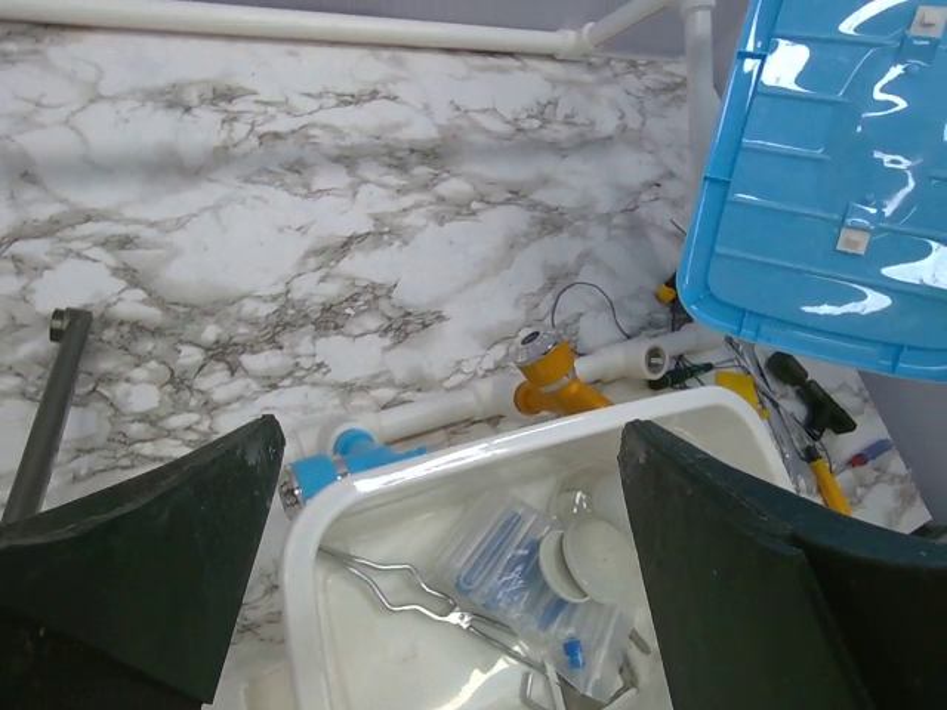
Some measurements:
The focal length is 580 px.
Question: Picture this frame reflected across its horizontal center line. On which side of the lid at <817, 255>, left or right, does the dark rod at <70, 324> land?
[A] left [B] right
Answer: A

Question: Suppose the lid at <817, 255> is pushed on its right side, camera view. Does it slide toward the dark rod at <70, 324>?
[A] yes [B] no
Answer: A

